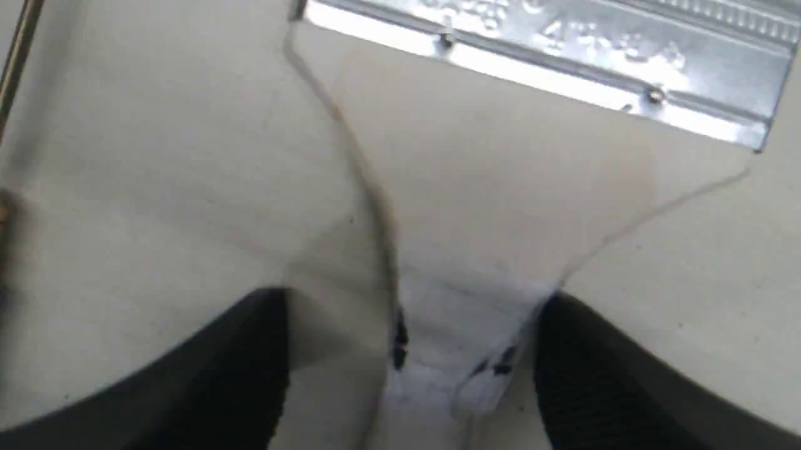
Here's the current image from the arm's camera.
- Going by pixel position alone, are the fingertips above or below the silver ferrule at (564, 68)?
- In the picture, the fingertips are below the silver ferrule at (564, 68).
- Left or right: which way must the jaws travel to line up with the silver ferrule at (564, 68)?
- For alignment with the silver ferrule at (564, 68), the direction of travel is right.
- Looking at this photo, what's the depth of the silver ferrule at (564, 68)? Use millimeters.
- The range from the camera to the silver ferrule at (564, 68) is 110 millimeters.
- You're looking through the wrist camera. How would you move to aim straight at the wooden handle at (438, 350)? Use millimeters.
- Before approaching the wooden handle at (438, 350), the arm must first move 6 millimeters to the right and 0 millimeters down.
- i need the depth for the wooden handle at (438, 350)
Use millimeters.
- Seen from the camera, the wooden handle at (438, 350) lies at a depth of 116 millimeters.
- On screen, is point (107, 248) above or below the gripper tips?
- In the image, point (107, 248) is above the gripper tips.
